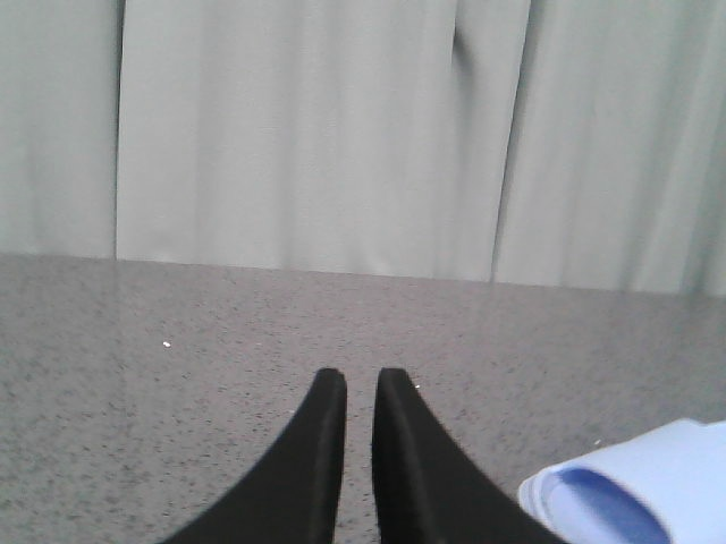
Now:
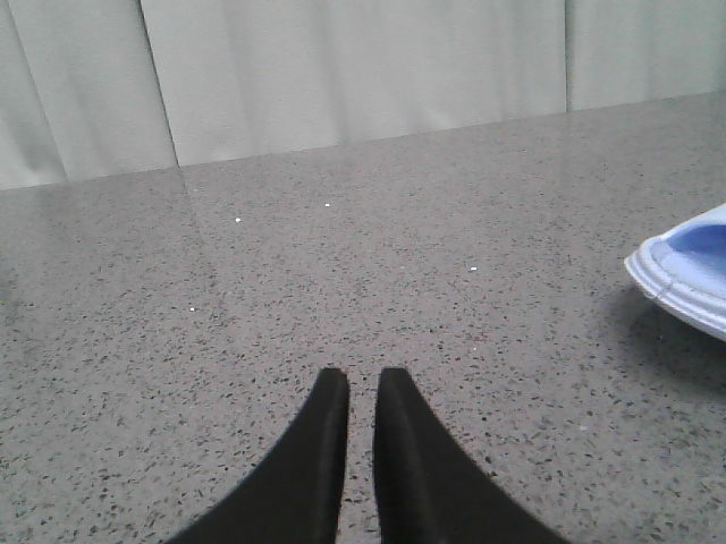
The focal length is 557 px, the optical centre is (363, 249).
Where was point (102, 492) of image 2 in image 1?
out of view
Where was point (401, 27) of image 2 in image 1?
[358, 180]
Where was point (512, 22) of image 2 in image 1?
[455, 196]
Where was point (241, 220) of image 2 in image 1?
[169, 345]
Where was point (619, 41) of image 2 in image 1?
[542, 232]
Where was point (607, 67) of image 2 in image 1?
[529, 251]
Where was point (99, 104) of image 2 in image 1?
[51, 187]
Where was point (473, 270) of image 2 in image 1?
hidden
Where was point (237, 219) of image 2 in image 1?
[166, 342]
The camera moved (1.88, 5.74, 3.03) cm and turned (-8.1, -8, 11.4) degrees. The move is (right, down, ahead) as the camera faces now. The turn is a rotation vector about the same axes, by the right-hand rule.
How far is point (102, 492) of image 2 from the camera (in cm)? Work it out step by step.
In image 1: out of view, so can't triangulate
Depth by eye ≈ 20.8 cm
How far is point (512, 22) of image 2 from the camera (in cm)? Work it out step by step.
In image 1: (455, 196)
Lens distortion: small
Corrected for the turn = (455, 196) rotated by (8.1, 8, -11.4) degrees = (519, 86)
Shift in y = 86 − 22 = 64 px
Pixels from centre = 86 − 249 = -163 px
Depth = (focal length × move down − pixels from centre × move ahead) / shift = (557 × 5.74 − (-163) × 3.03) / 64 = (3197.18 − (-493.89)) / 64 = 3691.07 / 64 = 57.7 cm
